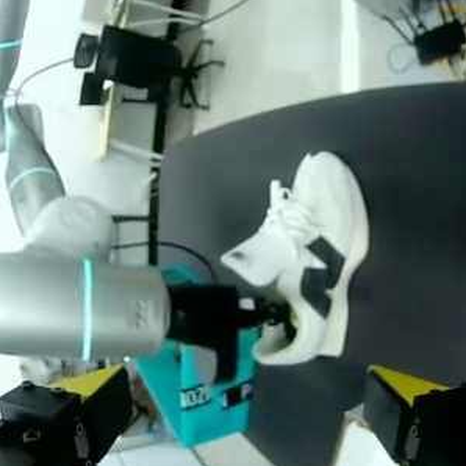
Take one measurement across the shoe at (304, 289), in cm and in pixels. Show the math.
Actual size ≈ 23.2 cm
Edges: (284, 188), (318, 355)
Apparent size = √((318 − 284)² + (355 − 188)²) = 170 px
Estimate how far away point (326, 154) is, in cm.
41.3
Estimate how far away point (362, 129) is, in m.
0.407
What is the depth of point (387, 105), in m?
0.368
